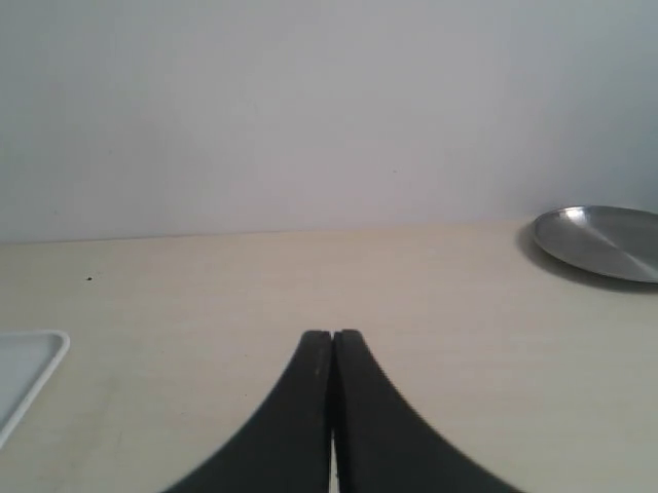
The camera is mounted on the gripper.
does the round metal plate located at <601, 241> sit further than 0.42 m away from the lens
yes

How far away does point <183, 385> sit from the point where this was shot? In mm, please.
391 mm

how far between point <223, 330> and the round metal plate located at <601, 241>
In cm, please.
42.2 cm

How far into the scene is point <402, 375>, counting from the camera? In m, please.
0.390 m

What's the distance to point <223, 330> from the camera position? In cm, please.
45.5 cm

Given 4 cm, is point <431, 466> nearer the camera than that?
no

